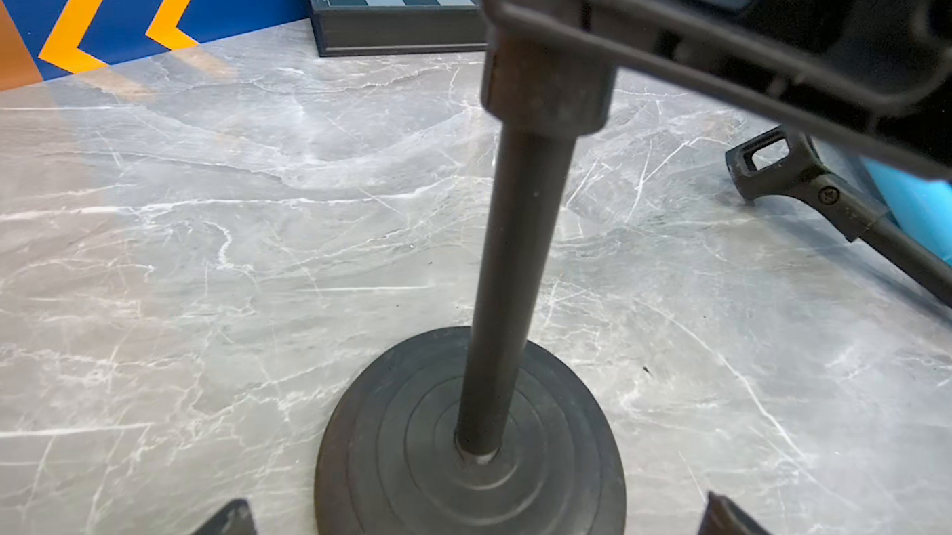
sideways move needed to align with the black pole at (533, 162)? Roughly is fine.
=> right by 0.01 meters
how far forward along the tool axis is the black pole at (533, 162) relative to the finger tips
A. 0.06 meters
B. 0.03 meters
C. 0.13 meters
=> B
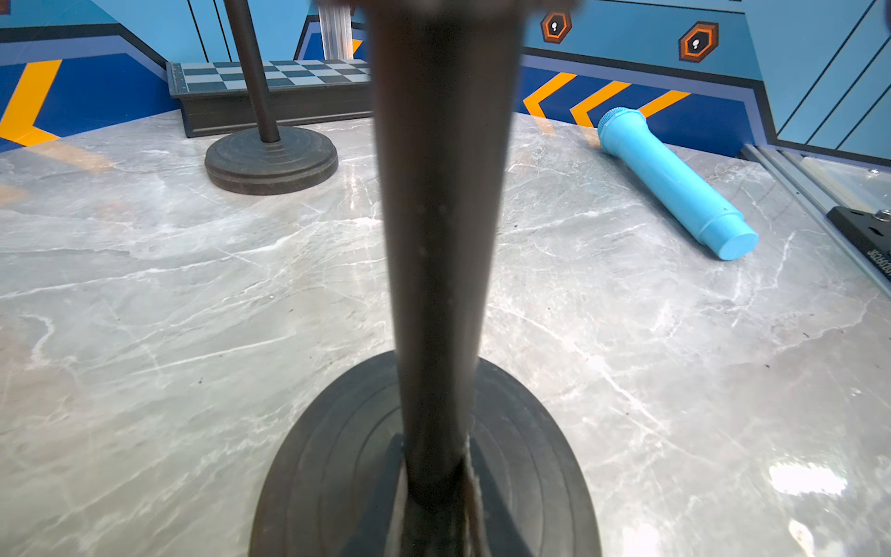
sideways move needed to align with the thin black pole at (242, 39)?
A. left by 0.15 meters
B. right by 0.15 meters
=> A
how far forward along the tool axis is the thin black pole at (242, 39) relative to the finger tips
A. 0.23 meters
B. 0.11 meters
=> A
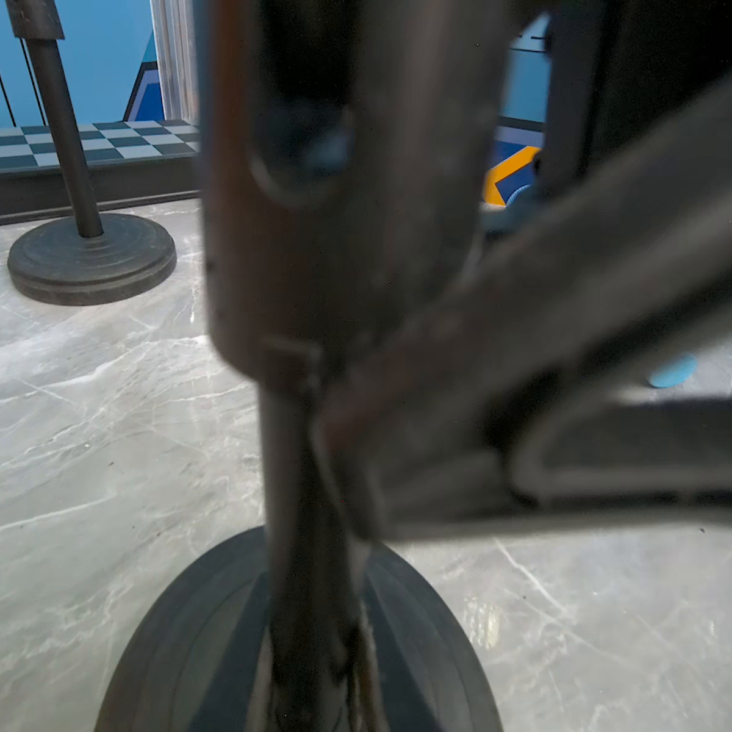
sideways move needed to align with the dark pole at (36, 24)?
A. left by 0.15 meters
B. right by 0.15 meters
=> A
how far forward along the tool axis is the dark pole at (36, 24) relative to the finger tips
A. 0.22 meters
B. 0.11 meters
=> A
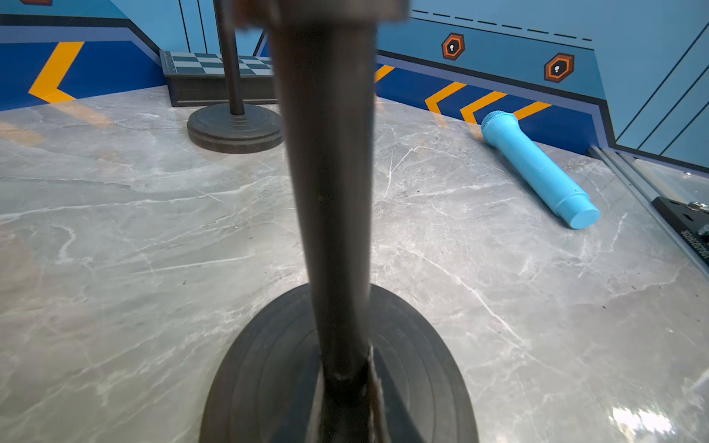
sideways move needed to align with the dark pole at (237, 102)?
A. left by 0.13 meters
B. right by 0.13 meters
=> A
how far forward along the tool axis is the dark pole at (237, 102) relative to the finger tips
A. 0.50 meters
B. 1.88 meters
C. 0.26 meters
D. 0.97 meters
=> C
